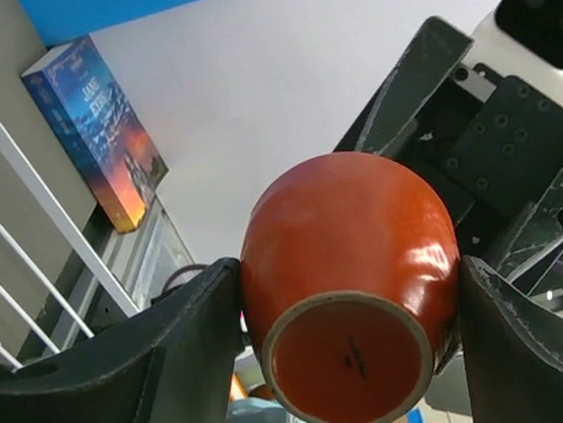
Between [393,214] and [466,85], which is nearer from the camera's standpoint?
[393,214]

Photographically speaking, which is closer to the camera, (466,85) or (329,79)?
(466,85)

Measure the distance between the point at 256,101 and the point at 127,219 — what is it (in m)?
0.235

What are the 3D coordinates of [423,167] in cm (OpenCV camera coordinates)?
(6.0, -1.9, 22.0)

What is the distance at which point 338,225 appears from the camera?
125 millimetres

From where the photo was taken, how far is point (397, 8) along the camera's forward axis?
2.207 ft

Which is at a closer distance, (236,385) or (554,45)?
(554,45)

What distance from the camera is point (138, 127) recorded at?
29.58 inches

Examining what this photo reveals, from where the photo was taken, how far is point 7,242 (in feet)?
1.571

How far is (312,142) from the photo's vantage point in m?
0.785

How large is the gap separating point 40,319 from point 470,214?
41.2cm

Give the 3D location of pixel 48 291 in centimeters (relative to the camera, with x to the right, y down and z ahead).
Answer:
(-21.1, 7.2, 51.3)

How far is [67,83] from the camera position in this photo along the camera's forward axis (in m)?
0.606

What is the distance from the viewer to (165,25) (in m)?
0.686

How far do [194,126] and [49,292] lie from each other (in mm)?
331

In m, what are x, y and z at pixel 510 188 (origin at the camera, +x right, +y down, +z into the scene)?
(0.093, -0.009, 0.208)

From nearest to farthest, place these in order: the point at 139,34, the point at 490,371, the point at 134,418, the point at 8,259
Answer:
the point at 134,418 → the point at 490,371 → the point at 8,259 → the point at 139,34

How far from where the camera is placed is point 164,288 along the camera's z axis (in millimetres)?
756

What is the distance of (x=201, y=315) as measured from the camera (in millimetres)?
111

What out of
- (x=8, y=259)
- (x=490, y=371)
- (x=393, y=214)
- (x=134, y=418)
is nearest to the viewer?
(x=134, y=418)

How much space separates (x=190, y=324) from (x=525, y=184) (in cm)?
15.8

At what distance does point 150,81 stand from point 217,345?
2.158ft

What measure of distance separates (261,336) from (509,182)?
135mm
